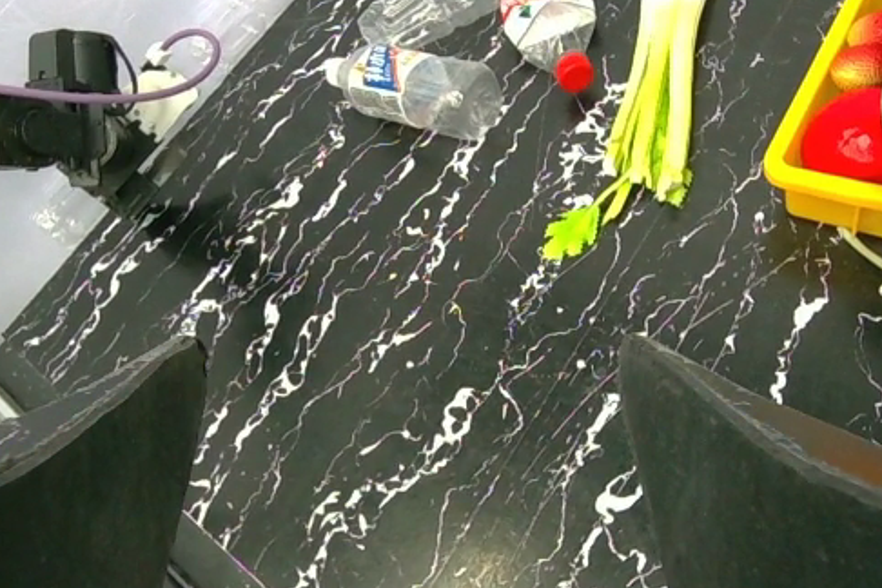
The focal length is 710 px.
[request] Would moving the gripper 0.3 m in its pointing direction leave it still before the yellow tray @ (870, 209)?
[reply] no
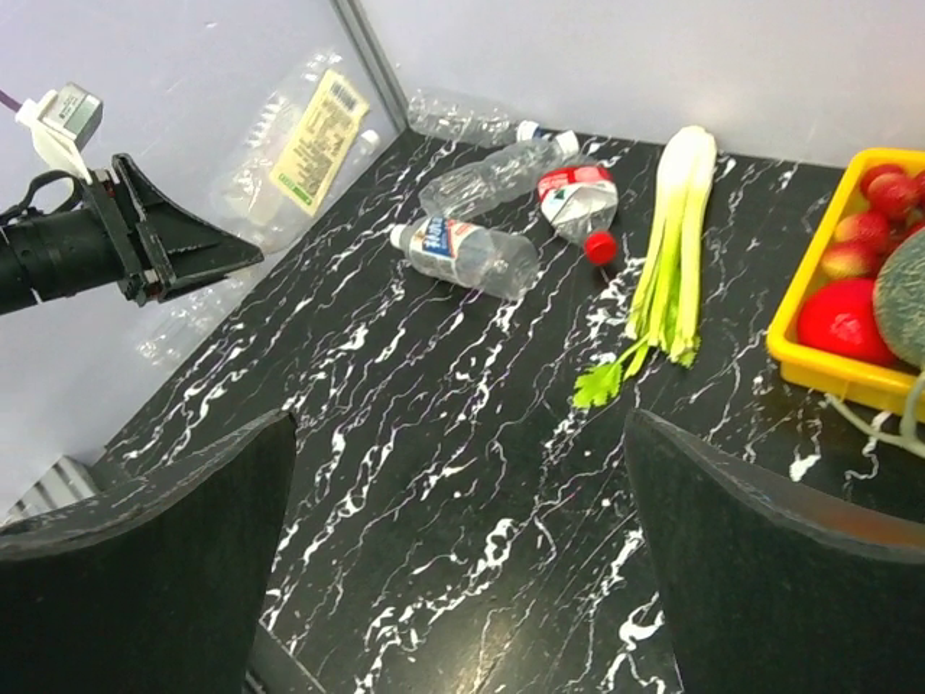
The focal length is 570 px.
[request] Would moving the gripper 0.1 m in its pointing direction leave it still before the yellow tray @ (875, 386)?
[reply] yes
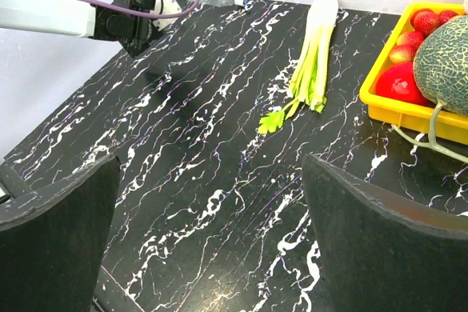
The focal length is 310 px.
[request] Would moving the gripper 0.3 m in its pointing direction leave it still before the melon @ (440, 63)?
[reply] no
